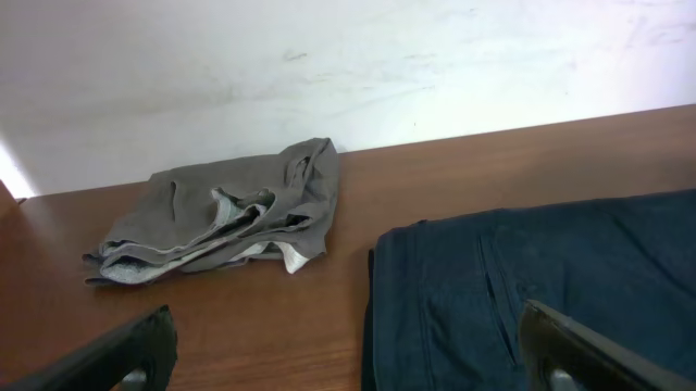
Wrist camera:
- depth to the navy garment located at column 595, row 256 (mm): 319
- sideways offset of the navy garment located at column 595, row 256 from fingertips (mm): 226 right
